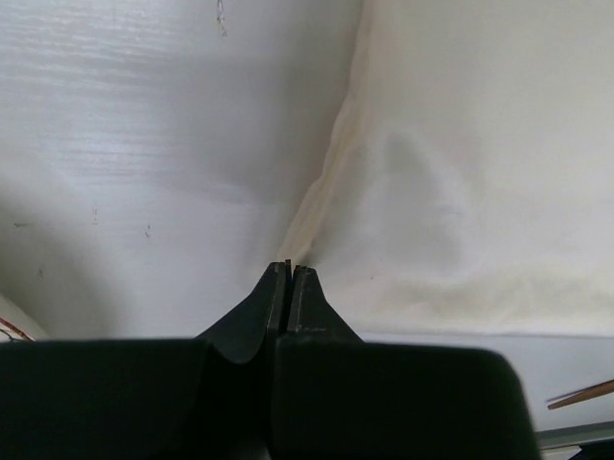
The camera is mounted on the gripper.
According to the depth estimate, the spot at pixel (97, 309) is 7.2 in from the camera.
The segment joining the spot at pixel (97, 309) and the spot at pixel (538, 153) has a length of 8.4 in.
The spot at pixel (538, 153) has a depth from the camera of 6.5 in.
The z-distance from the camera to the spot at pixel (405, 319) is 9.0 in.
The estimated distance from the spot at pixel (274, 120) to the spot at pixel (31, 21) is 2.9 in.
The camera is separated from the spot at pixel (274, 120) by 5.4 in.
